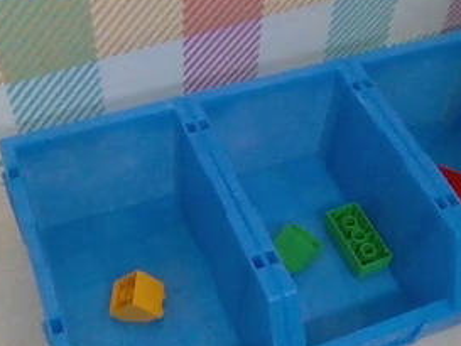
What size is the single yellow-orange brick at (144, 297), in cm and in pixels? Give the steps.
Actual size ≈ 4.5 cm
Edge pixels: (112, 297), (164, 297)
Size in the image = 164 − 112 = 52 px
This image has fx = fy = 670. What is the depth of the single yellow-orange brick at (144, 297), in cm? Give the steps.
Distance from the camera = focal length × actual size / size in the image = 670 × 4.5 / 52 = 58.0 cm
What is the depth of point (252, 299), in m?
0.489
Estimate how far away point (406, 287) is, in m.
0.582
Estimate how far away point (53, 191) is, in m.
0.562
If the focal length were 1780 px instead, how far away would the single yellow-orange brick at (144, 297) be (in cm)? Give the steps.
Distance from the camera = focal length × actual size / size in the image = 1780 × 4.5 / 52 = 154.0 cm
